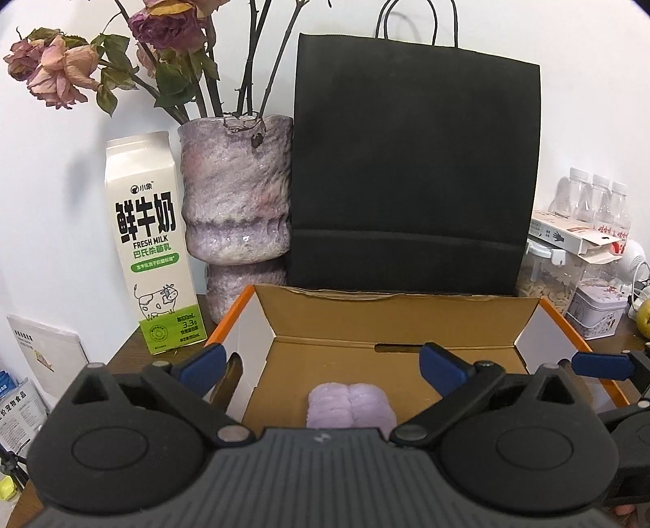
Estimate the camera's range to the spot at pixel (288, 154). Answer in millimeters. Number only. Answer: 278
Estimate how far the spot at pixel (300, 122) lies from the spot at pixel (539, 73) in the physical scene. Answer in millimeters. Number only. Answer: 252
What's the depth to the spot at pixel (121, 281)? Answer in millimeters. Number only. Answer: 460
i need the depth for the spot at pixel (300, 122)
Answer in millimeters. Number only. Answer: 256
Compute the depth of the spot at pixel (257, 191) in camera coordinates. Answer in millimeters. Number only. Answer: 275
